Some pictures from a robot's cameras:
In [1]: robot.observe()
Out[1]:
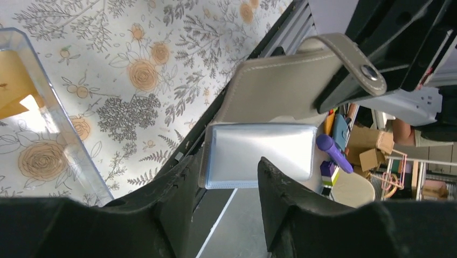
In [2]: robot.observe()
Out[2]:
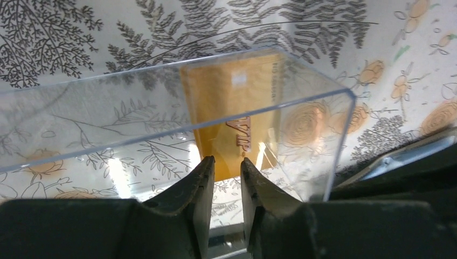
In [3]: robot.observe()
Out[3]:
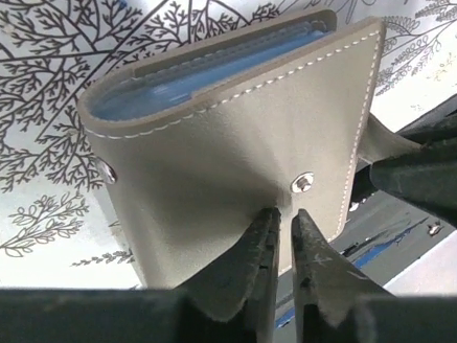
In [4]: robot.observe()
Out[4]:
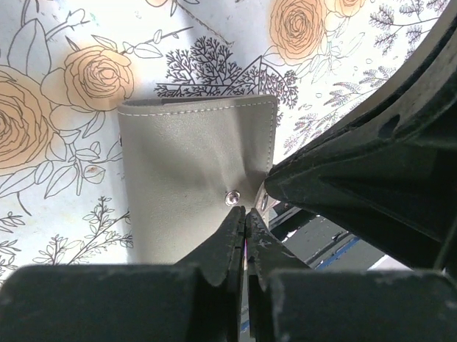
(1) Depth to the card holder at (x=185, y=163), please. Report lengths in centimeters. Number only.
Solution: 14.5
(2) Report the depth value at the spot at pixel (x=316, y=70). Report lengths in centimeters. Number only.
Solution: 18.7
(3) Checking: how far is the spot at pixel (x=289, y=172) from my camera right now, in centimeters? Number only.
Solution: 13.4
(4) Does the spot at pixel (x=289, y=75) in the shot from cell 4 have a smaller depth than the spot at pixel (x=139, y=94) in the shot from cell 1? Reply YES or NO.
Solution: YES
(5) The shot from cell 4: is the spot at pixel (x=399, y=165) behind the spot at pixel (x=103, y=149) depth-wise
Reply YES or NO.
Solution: NO
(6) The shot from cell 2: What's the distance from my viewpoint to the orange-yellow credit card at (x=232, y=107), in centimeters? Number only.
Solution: 14.0
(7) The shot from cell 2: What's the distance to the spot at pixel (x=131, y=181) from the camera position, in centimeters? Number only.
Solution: 16.1
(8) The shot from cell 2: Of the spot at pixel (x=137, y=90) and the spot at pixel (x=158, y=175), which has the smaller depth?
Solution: spot at pixel (x=137, y=90)
